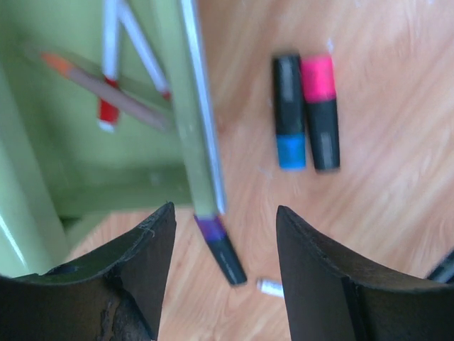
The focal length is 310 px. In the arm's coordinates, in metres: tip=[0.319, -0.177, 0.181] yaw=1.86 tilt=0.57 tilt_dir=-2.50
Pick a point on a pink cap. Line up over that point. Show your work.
Pink cap: at (317, 84)
Where the gripper would land: (262, 132)
Gap right in the image ~ 0.046 m
Gap up in the image ~ 0.049 m
Image right, in the arm's axes = (cos(yaw), sin(yaw)) = (cos(1.86), sin(1.86)) = (-0.285, 0.958)
Image up, in the arm's axes = (-sin(yaw), cos(yaw)) = (-0.958, -0.285)
Move = gap right * image right + gap up * image up = 0.046 * (-0.285, 0.958) + 0.049 * (-0.958, -0.285) = (-0.060, 0.030) m
Target = tip + move = (0.319, -0.177) + (-0.060, 0.030) = (0.259, -0.147) m
Distance to move = sqrt((-0.060)**2 + 0.030**2) = 0.067 m
Already lined up (within 0.02 m)? 0.067 >= 0.02, so no
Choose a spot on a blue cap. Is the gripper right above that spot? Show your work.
Blue cap: at (290, 142)
Where the gripper would land: (262, 132)
Gap right in the image ~ 0.028 m
Gap up in the image ~ -0.004 m
Image right, in the arm's axes = (cos(yaw), sin(yaw)) = (cos(1.86), sin(1.86)) = (-0.285, 0.958)
Image up, in the arm's axes = (-sin(yaw), cos(yaw)) = (-0.958, -0.285)
Move = gap right * image right + gap up * image up = 0.028 * (-0.285, 0.958) + (-0.004) * (-0.958, -0.285) = (-0.004, 0.028) m
Target = tip + move = (0.319, -0.177) + (-0.004, 0.028) = (0.315, -0.149) m
Distance to move = sqrt((-0.004)**2 + 0.028**2) = 0.028 m
Lined up (within 0.02 m)? 0.028 >= 0.02, so no
